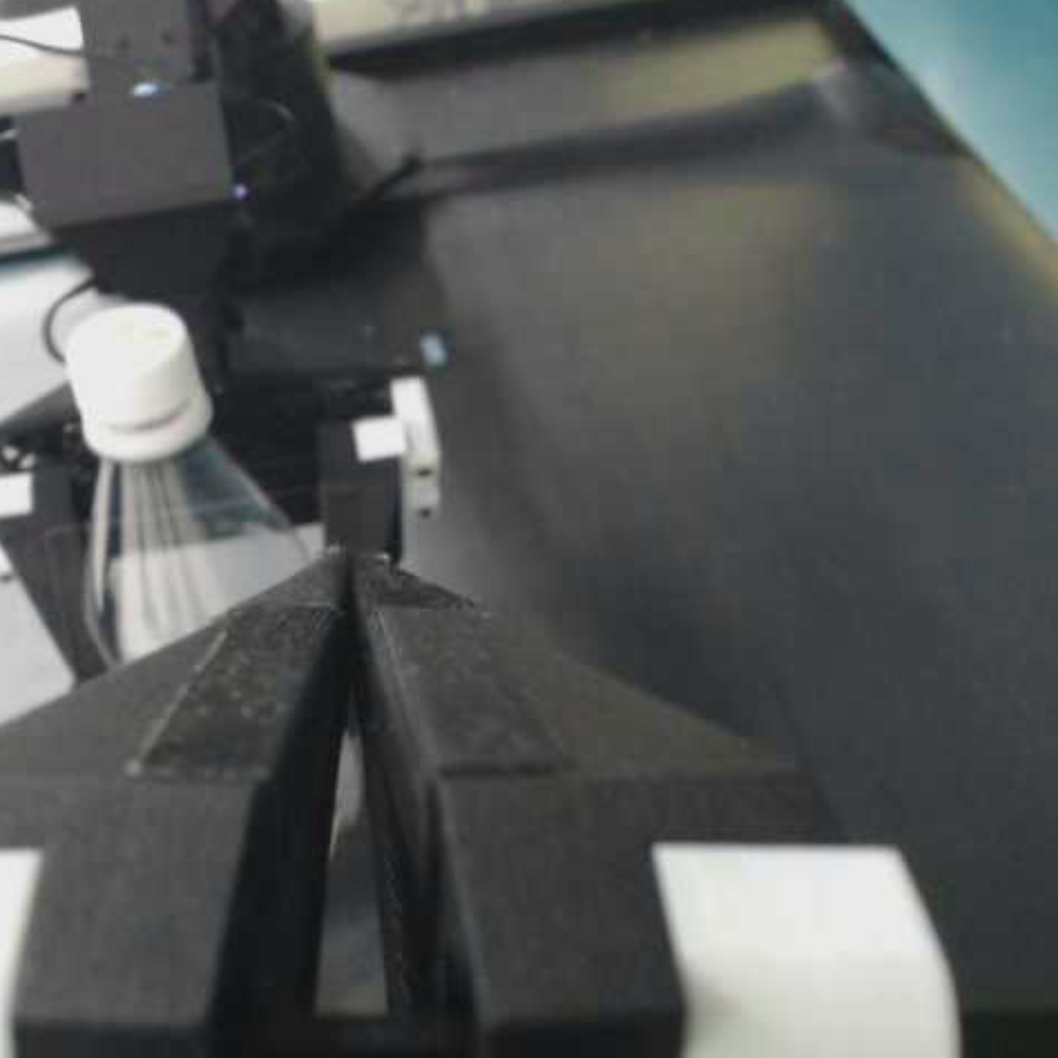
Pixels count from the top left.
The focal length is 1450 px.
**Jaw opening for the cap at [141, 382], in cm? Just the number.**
3.2

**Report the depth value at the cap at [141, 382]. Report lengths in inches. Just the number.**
14.0

